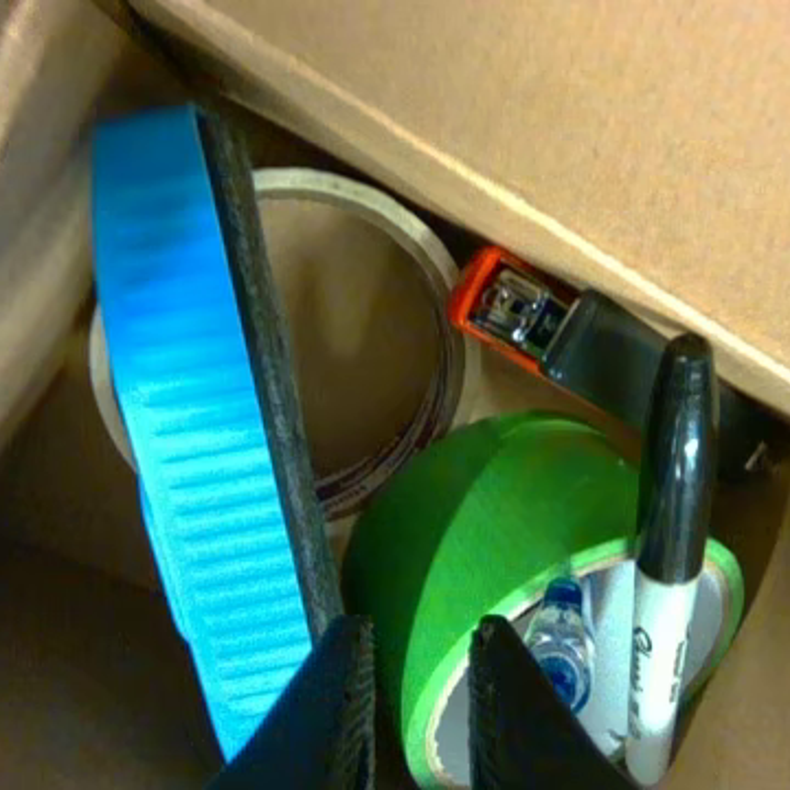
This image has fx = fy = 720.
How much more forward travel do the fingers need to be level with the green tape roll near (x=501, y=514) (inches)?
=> Around 2.1 inches to go.
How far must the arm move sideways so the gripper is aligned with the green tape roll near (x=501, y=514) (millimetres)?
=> For the green tape roll near (x=501, y=514): 15 millimetres to the right.
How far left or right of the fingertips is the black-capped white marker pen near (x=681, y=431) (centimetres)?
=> Approximately 4.3 centimetres to the right.
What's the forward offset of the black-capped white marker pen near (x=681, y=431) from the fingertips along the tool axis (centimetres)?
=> 3.4 centimetres from the fingertips.
